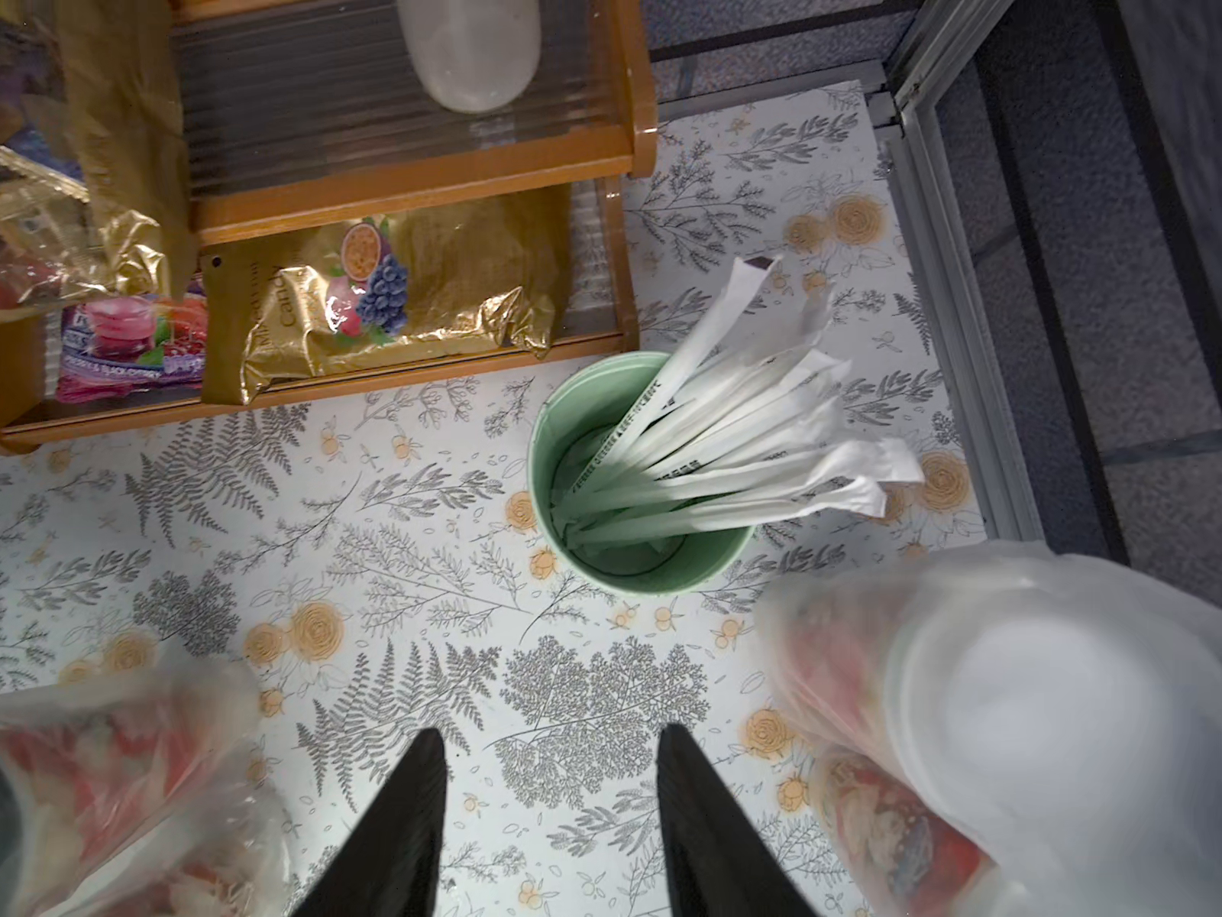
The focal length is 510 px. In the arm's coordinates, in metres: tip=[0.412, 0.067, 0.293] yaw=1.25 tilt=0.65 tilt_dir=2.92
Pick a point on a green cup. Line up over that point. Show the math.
Green cup: pixel (591, 403)
Going straight down, the gripper lands at: (573, 614)
Offset right in the image ≈ 0.011 m
Offset up in the image ≈ 0.111 m
Image right, in the arm's axes = (cos(yaw), sin(yaw)) = (cos(1.25), sin(1.25)) = (0.315, 0.949)
Image up, in the arm's axes = (-sin(yaw), cos(yaw)) = (-0.949, 0.315)
Move = offset right · image right + offset up · image up = 0.011 · (0.315, 0.949) + 0.111 · (-0.949, 0.315) = (-0.102, 0.045) m
Target = tip + move = (0.412, 0.067) + (-0.102, 0.045) = (0.310, 0.112) m
Length of the move = √((-0.102)² + 0.045²) = 0.111 m
Already lined up (within 0.02 m)? 0.111 ≥ 0.02, so no
